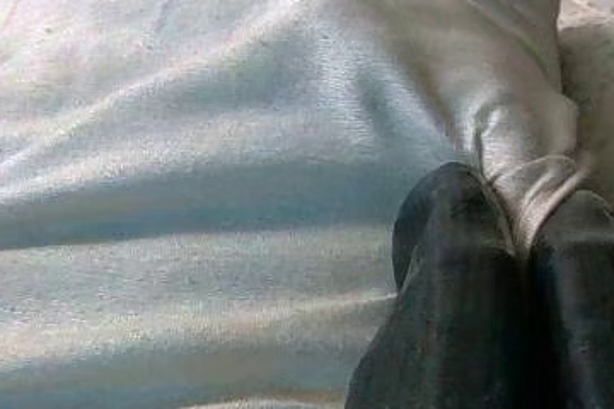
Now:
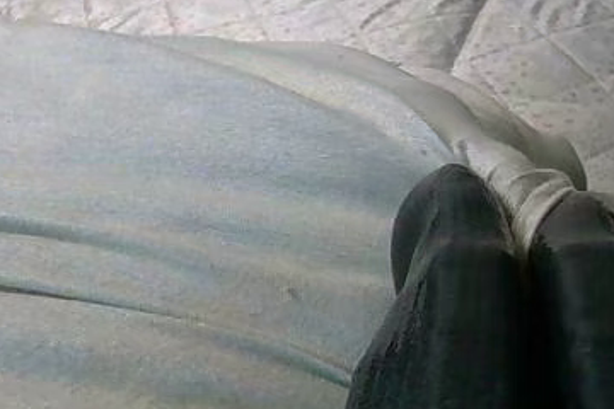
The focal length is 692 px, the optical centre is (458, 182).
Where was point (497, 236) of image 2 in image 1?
on the gripper
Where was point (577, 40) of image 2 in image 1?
out of view
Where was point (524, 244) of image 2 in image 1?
on the gripper
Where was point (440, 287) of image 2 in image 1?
on the gripper
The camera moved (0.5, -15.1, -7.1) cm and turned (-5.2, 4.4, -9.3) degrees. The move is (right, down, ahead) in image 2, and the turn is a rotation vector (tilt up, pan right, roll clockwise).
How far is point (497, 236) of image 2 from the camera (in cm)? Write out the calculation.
Same point in image 1: it moves with the camera, so can't triangulate
Depth ≈ 7.6 cm
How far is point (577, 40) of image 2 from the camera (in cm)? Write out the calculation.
Same point in image 1: out of view, so can't triangulate
Depth ≈ 75.1 cm
